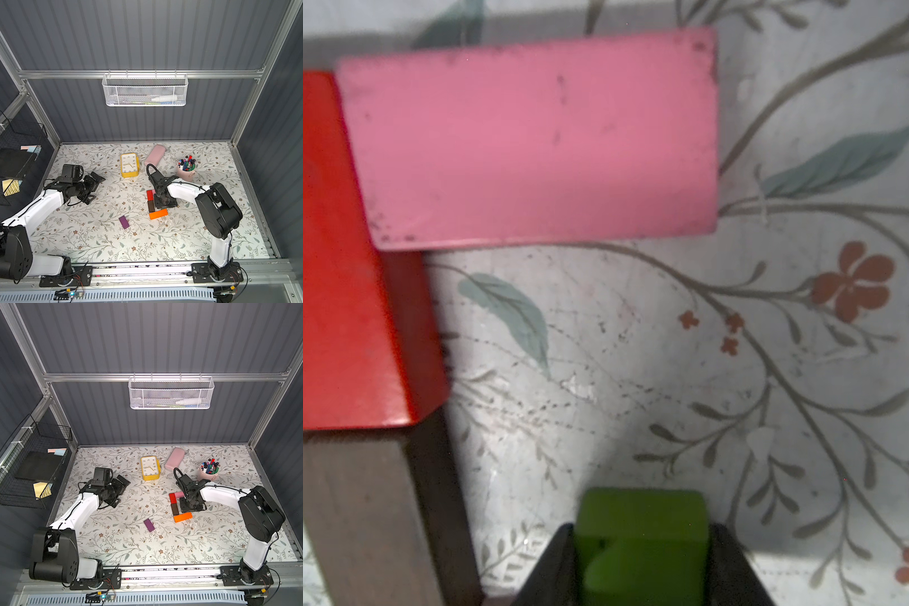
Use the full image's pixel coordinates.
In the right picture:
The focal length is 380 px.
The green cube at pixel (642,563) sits 0.014 m from the gripper's fingertips.
